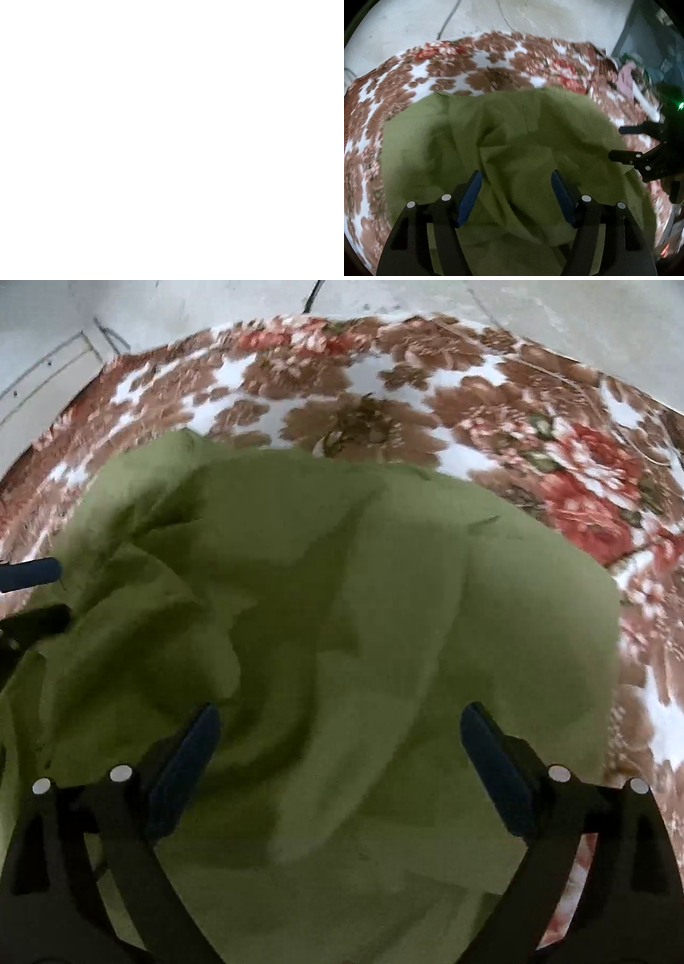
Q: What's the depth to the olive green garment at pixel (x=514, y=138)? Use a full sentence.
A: The camera is separated from the olive green garment at pixel (x=514, y=138) by 23.3 cm.
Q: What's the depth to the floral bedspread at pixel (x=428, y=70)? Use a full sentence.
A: The camera is separated from the floral bedspread at pixel (x=428, y=70) by 36.1 cm.
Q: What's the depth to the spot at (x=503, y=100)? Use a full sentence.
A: The camera is separated from the spot at (x=503, y=100) by 27.2 cm.
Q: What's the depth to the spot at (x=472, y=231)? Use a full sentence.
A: The camera is separated from the spot at (x=472, y=231) by 15.7 cm.
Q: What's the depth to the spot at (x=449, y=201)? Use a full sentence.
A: The camera is separated from the spot at (x=449, y=201) by 7.0 cm.
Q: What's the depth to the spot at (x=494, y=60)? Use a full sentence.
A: The camera is separated from the spot at (x=494, y=60) by 45.7 cm.
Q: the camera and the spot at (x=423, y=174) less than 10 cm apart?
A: No.
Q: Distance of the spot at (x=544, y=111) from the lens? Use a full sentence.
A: The distance from the camera to the spot at (x=544, y=111) is 28.0 cm.
